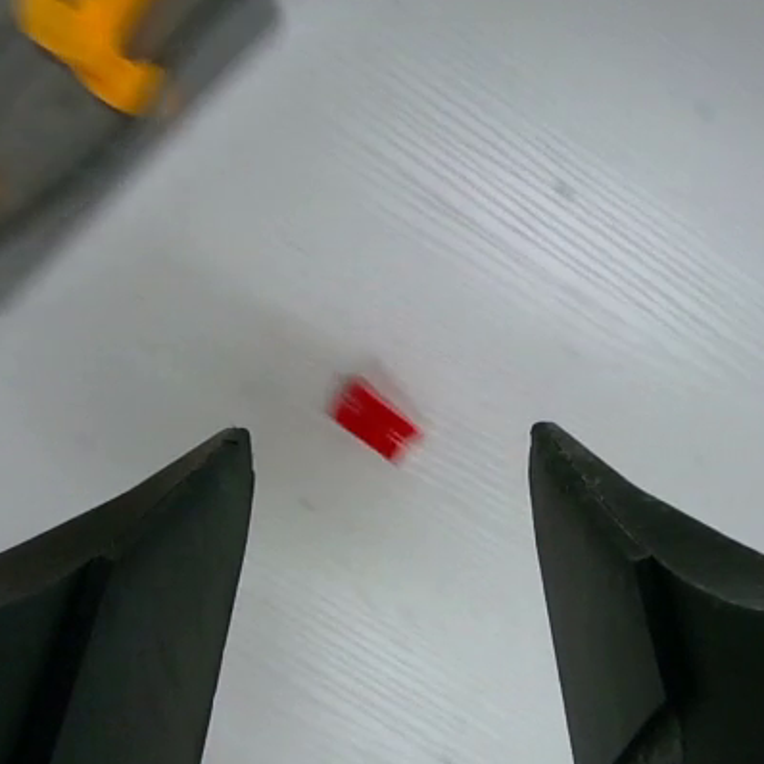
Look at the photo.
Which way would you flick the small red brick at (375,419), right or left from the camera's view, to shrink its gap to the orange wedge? left
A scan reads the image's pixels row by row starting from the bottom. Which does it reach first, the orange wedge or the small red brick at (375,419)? the small red brick
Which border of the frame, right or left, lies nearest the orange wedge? left
